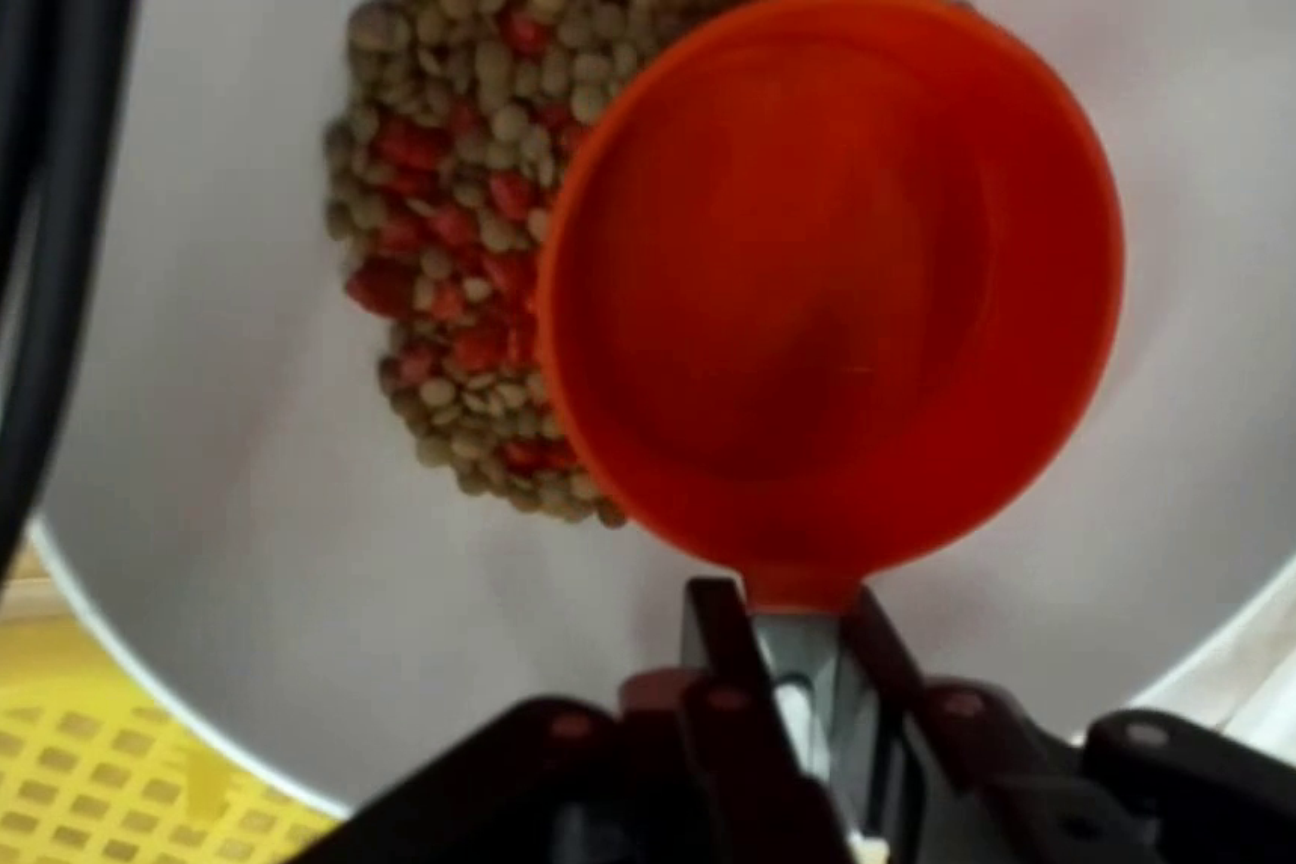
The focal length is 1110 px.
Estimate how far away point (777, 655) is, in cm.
16.1
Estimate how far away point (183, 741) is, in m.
0.224
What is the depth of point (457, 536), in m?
0.184
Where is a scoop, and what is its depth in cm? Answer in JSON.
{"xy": [833, 258], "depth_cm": 18.1}
